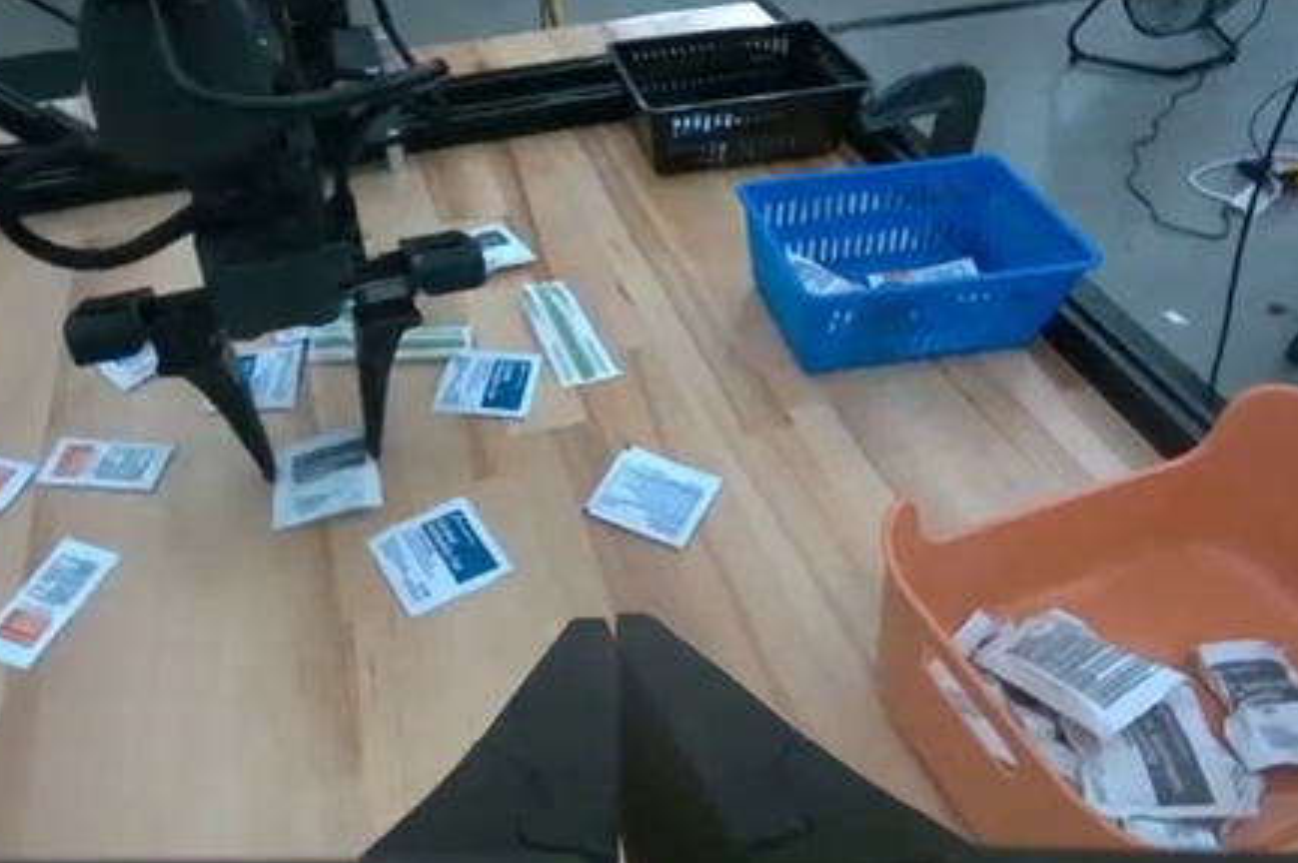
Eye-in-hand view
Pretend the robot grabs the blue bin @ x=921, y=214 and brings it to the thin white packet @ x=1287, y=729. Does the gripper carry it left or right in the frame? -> right
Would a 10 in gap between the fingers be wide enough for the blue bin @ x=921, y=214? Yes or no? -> yes
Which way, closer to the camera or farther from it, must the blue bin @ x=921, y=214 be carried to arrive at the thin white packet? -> closer
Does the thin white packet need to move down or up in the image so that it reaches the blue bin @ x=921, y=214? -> up
